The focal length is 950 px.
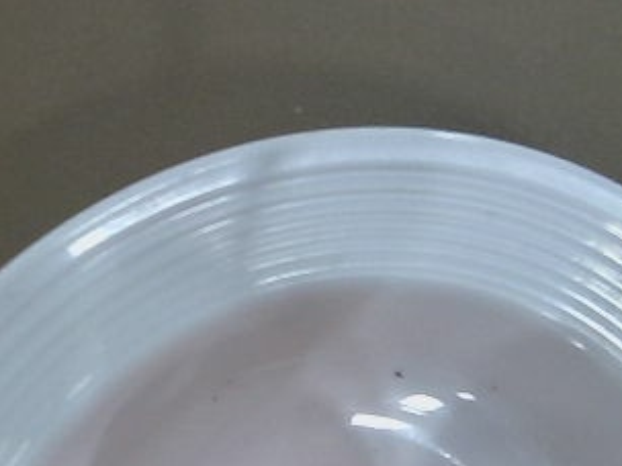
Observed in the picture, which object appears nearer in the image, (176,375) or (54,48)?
(176,375)

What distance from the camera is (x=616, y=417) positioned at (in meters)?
0.21

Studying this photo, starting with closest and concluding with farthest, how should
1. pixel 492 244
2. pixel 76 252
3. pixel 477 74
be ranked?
pixel 76 252 → pixel 492 244 → pixel 477 74

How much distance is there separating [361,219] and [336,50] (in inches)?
2.04

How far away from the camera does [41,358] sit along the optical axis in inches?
6.60

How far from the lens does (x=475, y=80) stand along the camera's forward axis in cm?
22.8

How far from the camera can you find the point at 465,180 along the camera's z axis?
0.620 ft

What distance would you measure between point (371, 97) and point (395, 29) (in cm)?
1.7

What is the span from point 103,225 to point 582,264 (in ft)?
0.32

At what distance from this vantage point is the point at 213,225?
0.577ft

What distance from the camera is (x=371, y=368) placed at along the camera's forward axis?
0.667 ft

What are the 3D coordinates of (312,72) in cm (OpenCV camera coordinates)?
(0.0, -3.6, 21.7)

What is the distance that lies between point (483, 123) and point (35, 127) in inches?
4.05

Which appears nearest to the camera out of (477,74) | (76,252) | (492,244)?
(76,252)

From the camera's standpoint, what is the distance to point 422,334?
7.87 inches

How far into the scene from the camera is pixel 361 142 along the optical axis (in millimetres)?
182

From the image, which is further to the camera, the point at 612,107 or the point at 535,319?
the point at 612,107

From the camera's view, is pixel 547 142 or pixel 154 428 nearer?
pixel 154 428

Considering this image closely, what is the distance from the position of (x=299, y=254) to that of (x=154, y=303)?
0.097ft

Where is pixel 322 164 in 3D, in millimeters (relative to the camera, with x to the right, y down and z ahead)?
(2, -13, 180)

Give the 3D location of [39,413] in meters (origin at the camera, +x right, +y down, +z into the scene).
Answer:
(-0.049, 0.033, 0.169)

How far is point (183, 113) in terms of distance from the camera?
0.21m

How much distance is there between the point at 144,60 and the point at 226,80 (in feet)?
0.06
